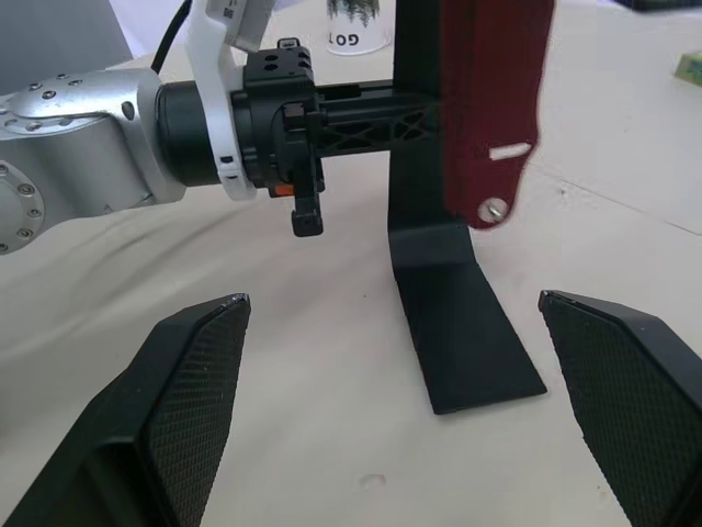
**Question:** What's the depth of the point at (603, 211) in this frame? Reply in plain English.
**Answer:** The point at (603, 211) appears at a camera distance of 279 mm.

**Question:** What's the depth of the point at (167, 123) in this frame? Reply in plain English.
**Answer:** The point at (167, 123) appears at a camera distance of 173 mm.

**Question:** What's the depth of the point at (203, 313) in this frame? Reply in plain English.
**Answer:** The point at (203, 313) appears at a camera distance of 81 mm.

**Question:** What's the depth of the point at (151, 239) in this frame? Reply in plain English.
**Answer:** The point at (151, 239) appears at a camera distance of 302 mm.

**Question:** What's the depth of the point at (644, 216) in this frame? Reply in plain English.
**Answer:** The point at (644, 216) appears at a camera distance of 273 mm.

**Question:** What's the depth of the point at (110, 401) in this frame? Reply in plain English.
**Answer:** The point at (110, 401) appears at a camera distance of 60 mm.

